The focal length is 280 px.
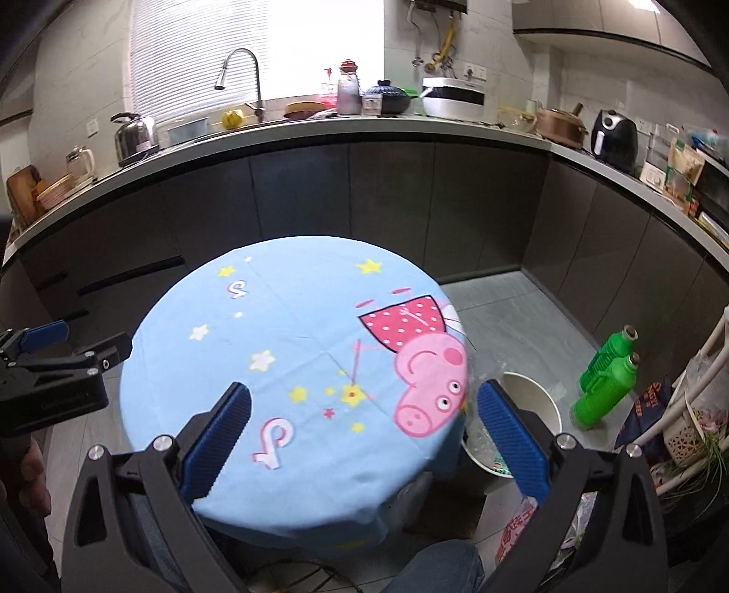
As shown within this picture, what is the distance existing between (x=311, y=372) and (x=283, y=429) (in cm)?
8.5

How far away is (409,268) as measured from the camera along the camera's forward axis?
20.34 inches

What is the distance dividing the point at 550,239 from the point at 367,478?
1470 millimetres

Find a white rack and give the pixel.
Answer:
(671, 414)

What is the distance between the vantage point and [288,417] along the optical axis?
29.6cm

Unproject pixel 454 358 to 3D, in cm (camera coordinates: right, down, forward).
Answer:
(11.9, 7.3, 35.7)

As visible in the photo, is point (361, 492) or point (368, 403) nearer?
point (361, 492)

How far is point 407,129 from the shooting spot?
858 mm

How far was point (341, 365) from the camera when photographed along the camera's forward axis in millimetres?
355

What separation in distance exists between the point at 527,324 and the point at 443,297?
3.234 ft

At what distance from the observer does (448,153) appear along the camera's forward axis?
0.953m

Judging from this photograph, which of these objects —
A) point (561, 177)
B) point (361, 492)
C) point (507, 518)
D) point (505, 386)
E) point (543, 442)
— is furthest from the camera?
point (561, 177)

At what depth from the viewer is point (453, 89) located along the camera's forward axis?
92.2cm

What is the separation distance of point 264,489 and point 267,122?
137.2 cm

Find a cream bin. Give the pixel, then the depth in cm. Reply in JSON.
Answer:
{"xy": [542, 402], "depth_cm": 40.7}

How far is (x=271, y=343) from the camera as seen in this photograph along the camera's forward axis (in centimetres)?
38.4

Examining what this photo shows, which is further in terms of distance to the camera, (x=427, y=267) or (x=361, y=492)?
(x=427, y=267)

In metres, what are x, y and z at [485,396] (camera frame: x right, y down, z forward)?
(0.050, 0.039, 0.105)

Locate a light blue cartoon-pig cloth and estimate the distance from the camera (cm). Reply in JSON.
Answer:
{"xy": [296, 356], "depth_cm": 36.6}

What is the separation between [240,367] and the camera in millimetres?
349
